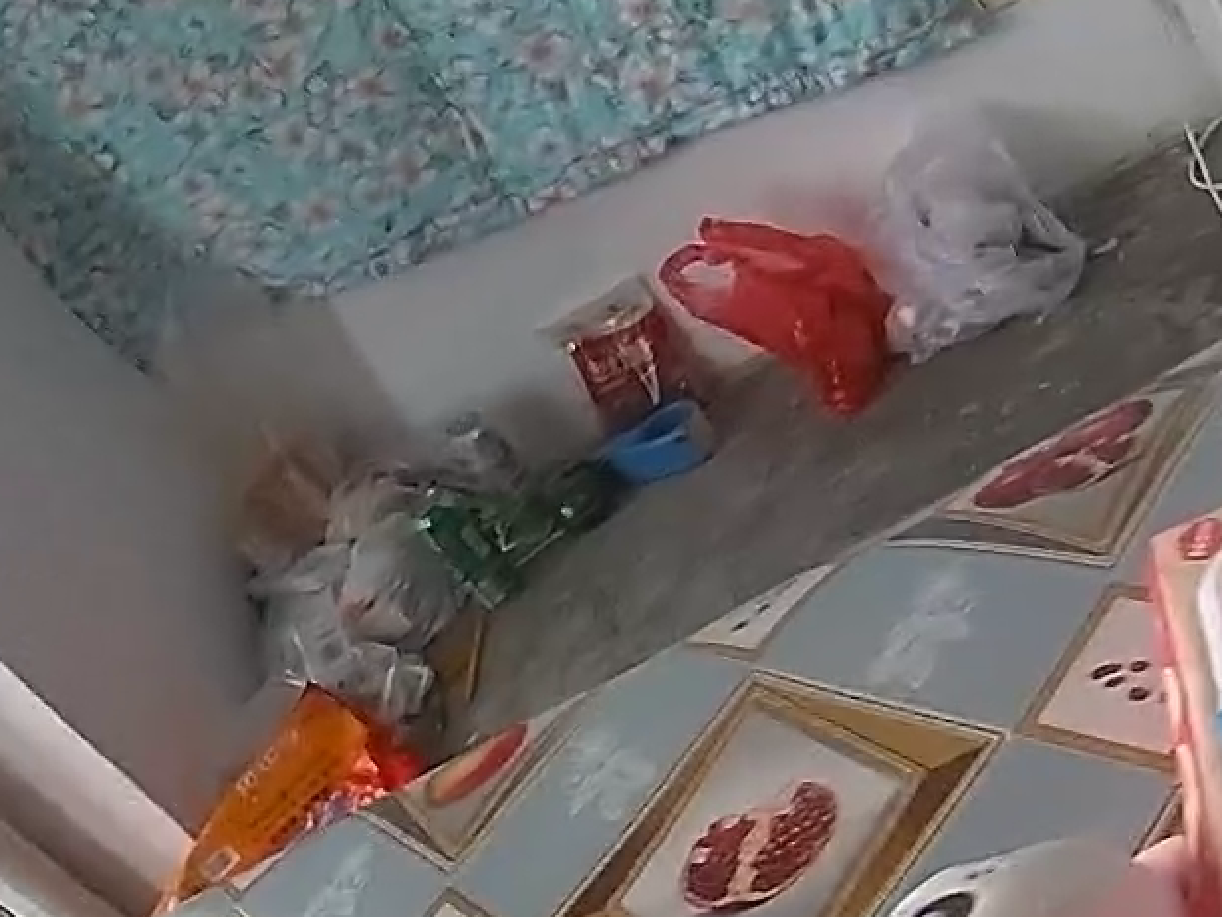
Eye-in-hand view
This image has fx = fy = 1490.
Rotating the image by a half turn, which half holds the red bag near x=798, y=298, right or left?
Left.
If we cropped this photo down to only its right half, would the red bag near x=798, y=298 still be in it?
Yes.
